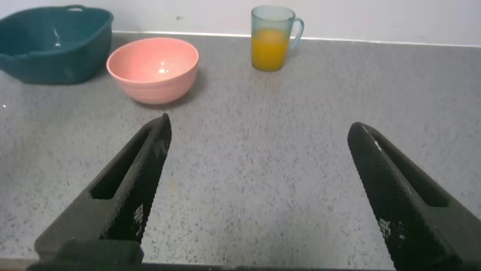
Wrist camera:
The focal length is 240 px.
<question>In the real world, how wide is the pink bowl seen at x=152, y=64, in cm?</question>
<answer>13.7 cm</answer>
<question>In this picture, how far from the camera is the orange liquid seen at x=271, y=38, in cm?</question>
<answer>46.4 cm</answer>
<question>Please tell me the depth of the pink bowl seen at x=152, y=64 as seen from the camera. (in cm)</question>
<answer>46.7 cm</answer>
<question>Please work out how wide the orange liquid seen at x=271, y=38 is. (in cm)</question>
<answer>6.8 cm</answer>
